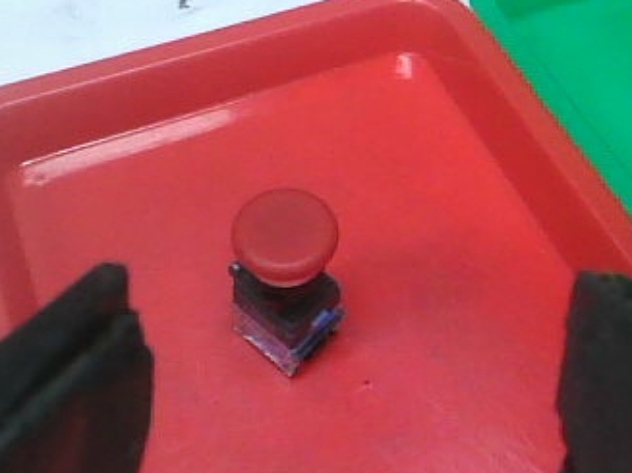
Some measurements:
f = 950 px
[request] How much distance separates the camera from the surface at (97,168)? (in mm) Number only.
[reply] 447
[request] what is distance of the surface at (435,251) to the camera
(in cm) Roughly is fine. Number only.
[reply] 42
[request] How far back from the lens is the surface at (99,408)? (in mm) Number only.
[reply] 96
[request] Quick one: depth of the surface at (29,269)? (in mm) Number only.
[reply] 416
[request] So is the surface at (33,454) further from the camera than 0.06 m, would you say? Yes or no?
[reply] yes
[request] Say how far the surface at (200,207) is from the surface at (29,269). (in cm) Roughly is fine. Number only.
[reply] 8
